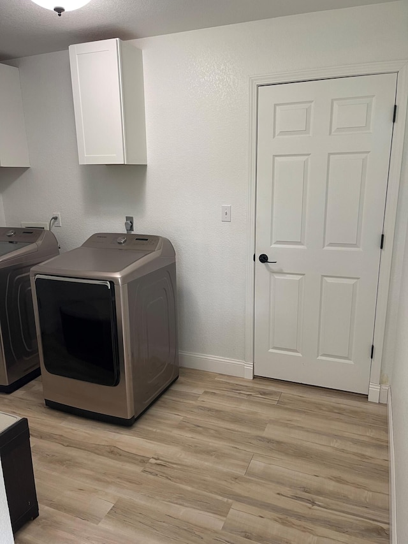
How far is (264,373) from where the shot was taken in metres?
2.97

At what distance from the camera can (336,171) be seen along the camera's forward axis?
2.48m

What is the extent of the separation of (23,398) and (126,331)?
3.54 feet

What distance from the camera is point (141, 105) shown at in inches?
112

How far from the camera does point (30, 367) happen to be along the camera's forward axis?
9.91 ft

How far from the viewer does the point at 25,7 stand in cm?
221

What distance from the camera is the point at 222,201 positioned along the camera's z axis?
2.80 metres

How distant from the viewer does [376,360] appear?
2.61 metres

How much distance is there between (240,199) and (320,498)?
5.90 feet

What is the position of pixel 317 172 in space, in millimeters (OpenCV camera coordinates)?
(706, -620, 2527)

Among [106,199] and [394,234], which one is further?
[106,199]

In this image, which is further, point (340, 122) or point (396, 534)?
point (340, 122)

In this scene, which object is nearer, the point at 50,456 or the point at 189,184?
the point at 50,456

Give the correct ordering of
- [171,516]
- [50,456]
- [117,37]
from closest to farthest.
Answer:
[171,516] < [50,456] < [117,37]

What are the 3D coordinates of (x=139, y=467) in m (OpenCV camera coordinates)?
(-0.34, 1.01, 2.10)

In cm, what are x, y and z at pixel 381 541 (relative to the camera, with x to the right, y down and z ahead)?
(72, 109, 164)

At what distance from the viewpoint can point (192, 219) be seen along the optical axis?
2.92 m

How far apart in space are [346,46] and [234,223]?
1.23 meters

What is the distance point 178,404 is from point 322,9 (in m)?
2.53

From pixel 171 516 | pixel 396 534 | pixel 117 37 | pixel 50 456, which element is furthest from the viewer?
pixel 117 37

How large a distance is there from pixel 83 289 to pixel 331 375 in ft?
5.69

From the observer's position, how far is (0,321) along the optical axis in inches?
108

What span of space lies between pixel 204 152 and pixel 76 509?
220 cm
